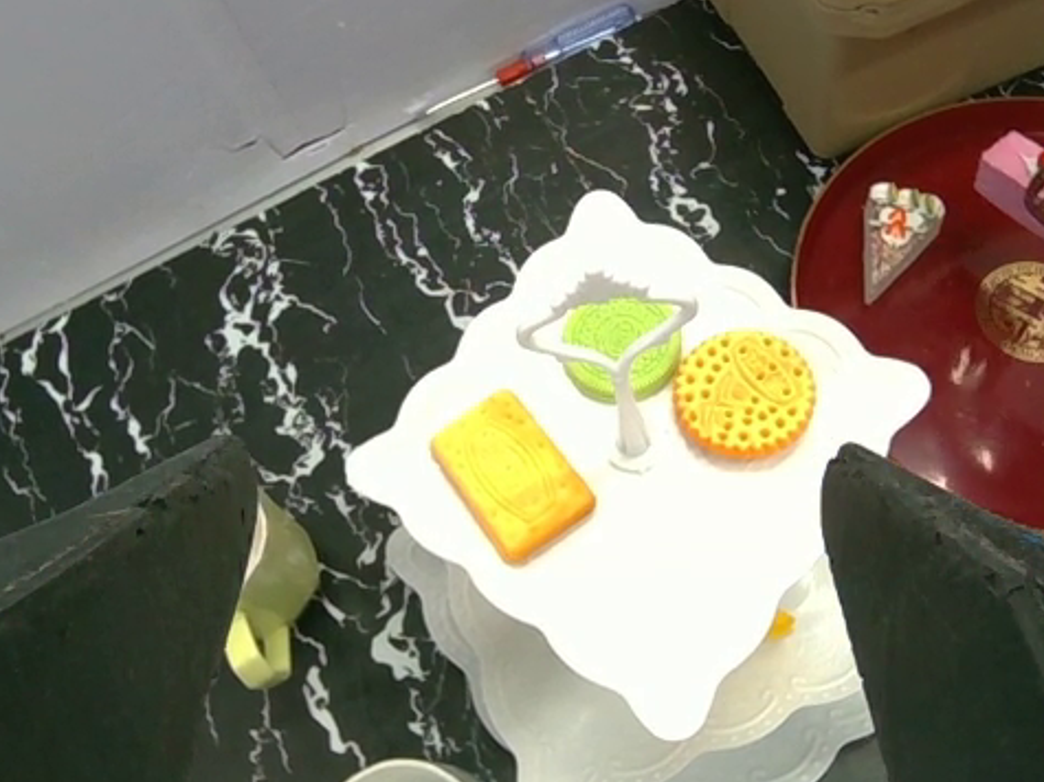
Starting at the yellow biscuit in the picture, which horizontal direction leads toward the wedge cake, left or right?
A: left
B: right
B
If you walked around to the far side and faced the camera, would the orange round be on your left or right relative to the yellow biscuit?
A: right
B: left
B
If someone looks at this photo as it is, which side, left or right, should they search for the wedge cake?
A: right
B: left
A
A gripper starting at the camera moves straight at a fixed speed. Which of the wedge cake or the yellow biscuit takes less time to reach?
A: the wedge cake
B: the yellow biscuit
B
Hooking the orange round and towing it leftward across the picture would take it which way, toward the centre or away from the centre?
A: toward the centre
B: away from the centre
A
